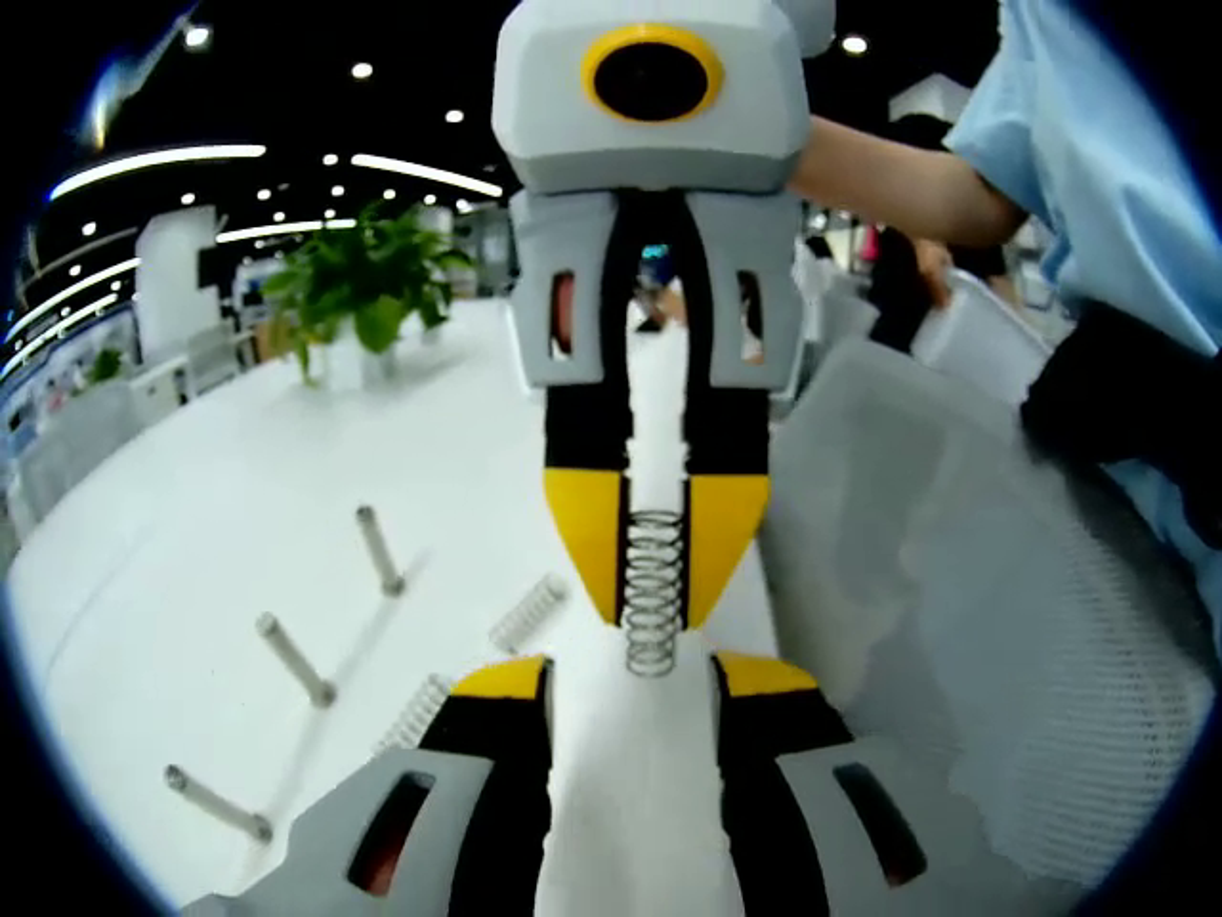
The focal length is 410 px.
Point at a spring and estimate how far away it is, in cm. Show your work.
Pixel: (655, 530)
Endpoints: (625, 591), (680, 595)
Span in the image = √((680 − 625)² + (595 − 591)²) = 55 px
Real span ≈ 1.6 cm
Depth = focal length × real span / span in the image = 410 × 1.6 / 55 = 11.9 cm
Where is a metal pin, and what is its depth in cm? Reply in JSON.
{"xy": [312, 682], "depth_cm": 12.6}
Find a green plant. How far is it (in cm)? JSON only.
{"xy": [367, 276], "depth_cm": 43.1}
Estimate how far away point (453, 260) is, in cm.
53.1
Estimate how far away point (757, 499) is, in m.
0.099
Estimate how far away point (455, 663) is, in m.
0.170
